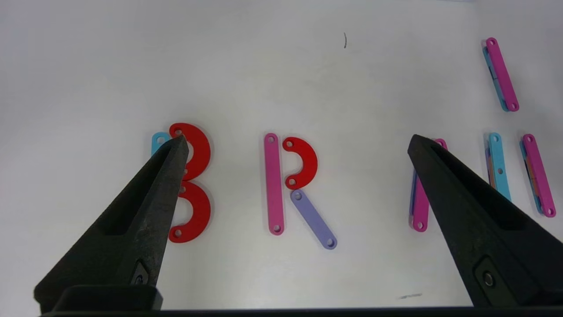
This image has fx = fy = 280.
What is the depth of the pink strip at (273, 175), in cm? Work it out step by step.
Real size ≈ 12.9 cm
Endpoints: (271, 133), (276, 234)
Apparent size = √((276 - 271)² + (234 - 133)²) = 101 px
Distance = focal length · real size / apparent size = 280 · 12.9 / 101 = 35.8 cm
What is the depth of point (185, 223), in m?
0.334
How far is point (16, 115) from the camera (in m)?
0.329
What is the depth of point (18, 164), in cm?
31.8
